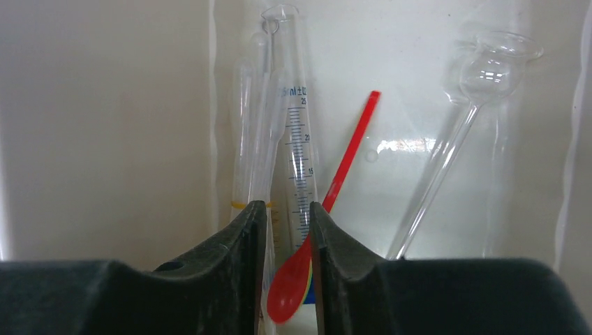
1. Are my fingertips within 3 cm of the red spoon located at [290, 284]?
No
